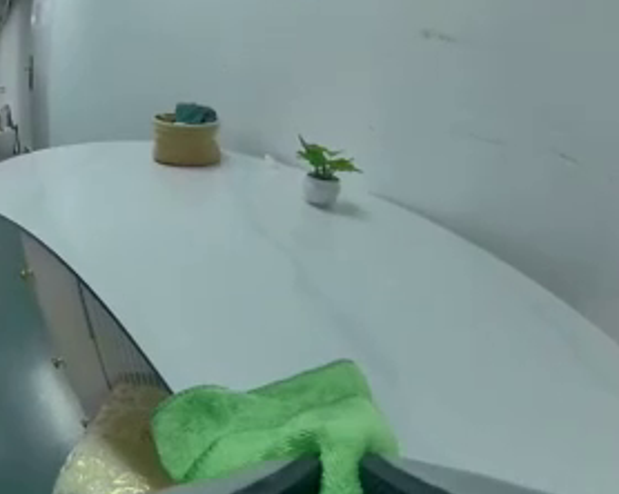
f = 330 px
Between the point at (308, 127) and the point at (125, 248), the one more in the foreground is the point at (125, 248).
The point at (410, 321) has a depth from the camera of 0.287 metres.
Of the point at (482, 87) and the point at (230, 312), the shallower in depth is the point at (230, 312).
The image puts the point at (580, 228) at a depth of 0.427 metres.
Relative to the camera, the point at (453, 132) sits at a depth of 0.538 metres.
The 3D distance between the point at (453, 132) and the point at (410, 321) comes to 0.398 metres.
